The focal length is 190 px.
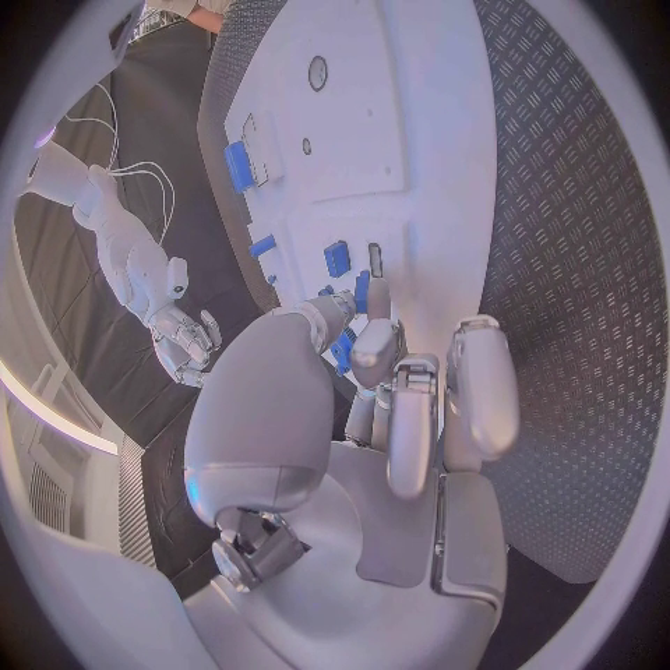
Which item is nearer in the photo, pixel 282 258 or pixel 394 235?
pixel 394 235

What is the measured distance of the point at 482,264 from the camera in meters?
0.085

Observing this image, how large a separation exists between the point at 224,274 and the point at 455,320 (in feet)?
4.065

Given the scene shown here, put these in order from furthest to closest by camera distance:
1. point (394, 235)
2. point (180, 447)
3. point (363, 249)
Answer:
1. point (180, 447)
2. point (363, 249)
3. point (394, 235)

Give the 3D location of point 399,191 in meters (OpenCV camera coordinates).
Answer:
(0.039, -0.073, 0.102)

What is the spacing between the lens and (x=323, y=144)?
0.115 metres

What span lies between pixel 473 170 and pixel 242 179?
277mm

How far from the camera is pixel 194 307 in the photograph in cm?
94.8

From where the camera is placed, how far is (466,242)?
86 mm

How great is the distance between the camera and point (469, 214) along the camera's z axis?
77 millimetres

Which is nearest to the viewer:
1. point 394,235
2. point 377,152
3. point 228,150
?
point 377,152

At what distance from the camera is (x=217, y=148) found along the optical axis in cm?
29.9

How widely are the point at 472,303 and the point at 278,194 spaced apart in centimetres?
22.8

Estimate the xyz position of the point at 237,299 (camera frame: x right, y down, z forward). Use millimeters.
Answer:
(-671, -208, 1162)

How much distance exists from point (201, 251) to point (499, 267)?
1.219 meters

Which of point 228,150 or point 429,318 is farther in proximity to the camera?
point 228,150

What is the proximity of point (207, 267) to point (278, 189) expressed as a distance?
1024 millimetres

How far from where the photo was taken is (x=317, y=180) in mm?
140

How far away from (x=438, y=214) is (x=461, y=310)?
2.03 inches

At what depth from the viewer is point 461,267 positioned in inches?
3.77

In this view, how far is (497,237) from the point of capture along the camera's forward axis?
0.073 m

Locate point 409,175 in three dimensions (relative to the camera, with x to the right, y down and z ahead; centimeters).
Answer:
(4.1, -7.6, 9.0)

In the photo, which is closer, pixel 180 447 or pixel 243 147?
pixel 243 147
